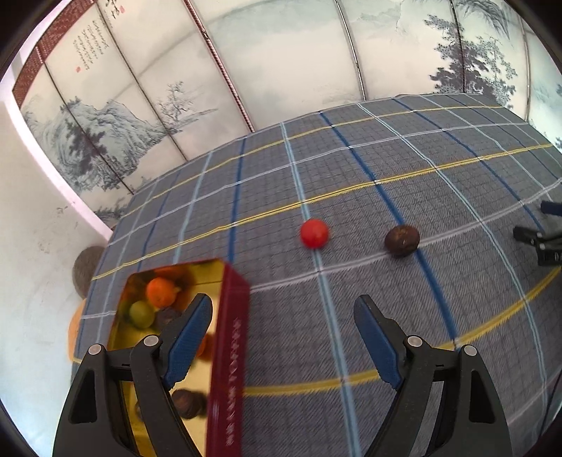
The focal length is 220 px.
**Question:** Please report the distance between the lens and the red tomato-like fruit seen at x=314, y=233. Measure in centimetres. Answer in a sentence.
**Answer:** The red tomato-like fruit seen at x=314, y=233 sits 21.8 cm from the camera.

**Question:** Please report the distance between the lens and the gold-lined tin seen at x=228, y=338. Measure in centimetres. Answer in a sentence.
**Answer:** The gold-lined tin seen at x=228, y=338 sits 16.3 cm from the camera.

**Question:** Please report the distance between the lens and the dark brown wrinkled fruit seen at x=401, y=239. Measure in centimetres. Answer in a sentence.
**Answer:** The dark brown wrinkled fruit seen at x=401, y=239 sits 17.9 cm from the camera.

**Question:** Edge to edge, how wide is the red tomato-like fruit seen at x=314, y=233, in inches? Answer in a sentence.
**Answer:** The width of the red tomato-like fruit seen at x=314, y=233 is 1.2 in.

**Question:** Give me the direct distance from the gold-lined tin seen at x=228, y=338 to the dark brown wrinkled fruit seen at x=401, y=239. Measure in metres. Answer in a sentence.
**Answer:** The estimated distance from the dark brown wrinkled fruit seen at x=401, y=239 to the gold-lined tin seen at x=228, y=338 is 0.176 m.

